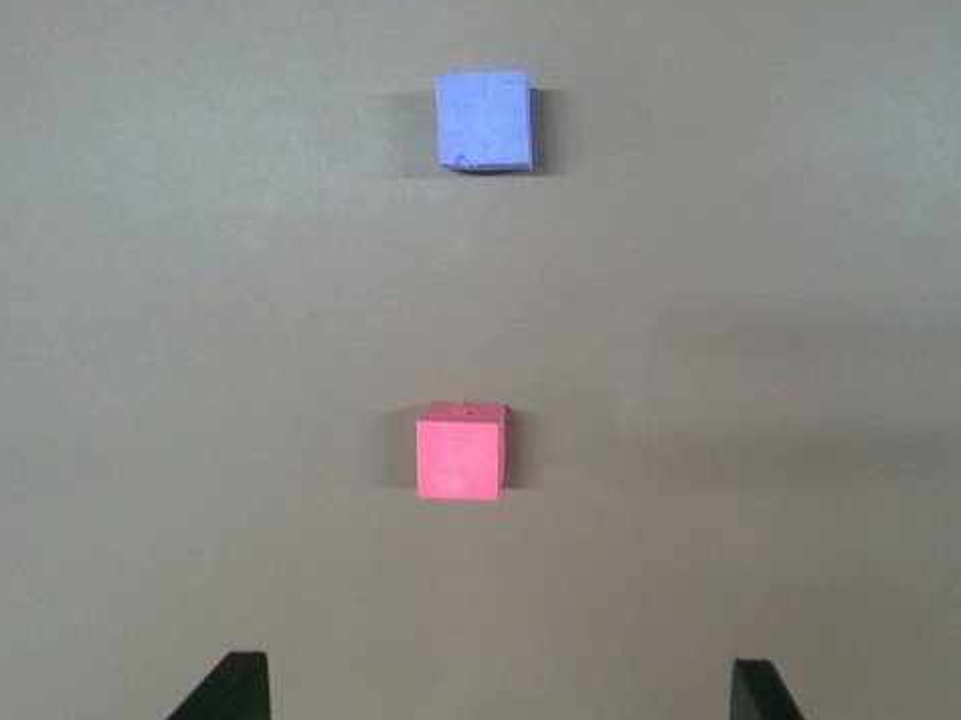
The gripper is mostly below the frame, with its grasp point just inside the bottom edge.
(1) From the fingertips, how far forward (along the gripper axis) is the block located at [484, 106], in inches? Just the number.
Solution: 15
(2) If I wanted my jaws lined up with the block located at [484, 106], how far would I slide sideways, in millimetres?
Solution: 34 to the left
